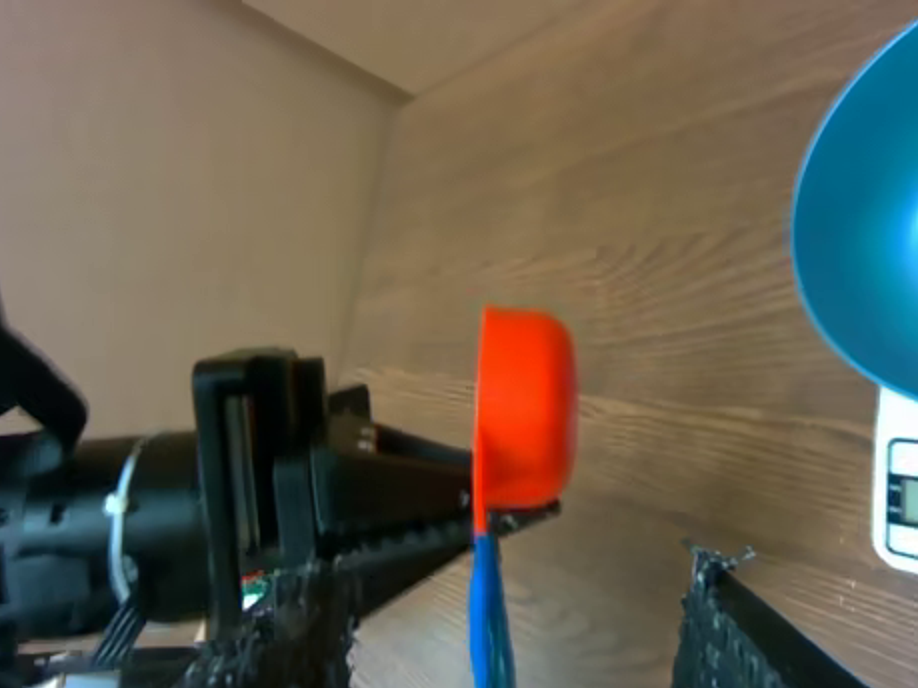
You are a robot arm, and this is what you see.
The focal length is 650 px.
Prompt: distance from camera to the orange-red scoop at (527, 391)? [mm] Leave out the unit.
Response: 184

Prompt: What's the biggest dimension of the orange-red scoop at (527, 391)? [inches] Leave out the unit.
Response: 2

